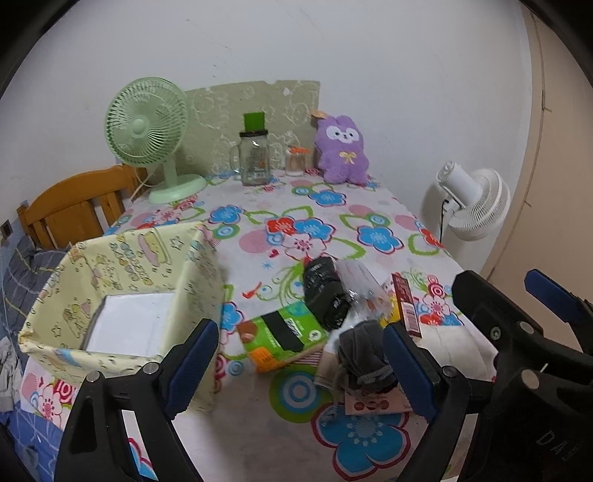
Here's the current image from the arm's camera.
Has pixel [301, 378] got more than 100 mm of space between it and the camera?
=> Yes.
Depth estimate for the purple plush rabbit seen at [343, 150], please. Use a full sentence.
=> The z-distance from the camera to the purple plush rabbit seen at [343, 150] is 53.1 cm.
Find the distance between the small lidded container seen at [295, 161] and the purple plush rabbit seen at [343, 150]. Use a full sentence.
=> The distance from the small lidded container seen at [295, 161] to the purple plush rabbit seen at [343, 150] is 13.3 cm.
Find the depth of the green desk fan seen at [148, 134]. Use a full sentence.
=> The camera is separated from the green desk fan seen at [148, 134] by 34.8 cm.
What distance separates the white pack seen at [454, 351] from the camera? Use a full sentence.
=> Relative to the camera, the white pack seen at [454, 351] sits at a depth of 16.4 cm.
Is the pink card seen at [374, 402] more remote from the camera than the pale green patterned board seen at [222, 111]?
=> No.
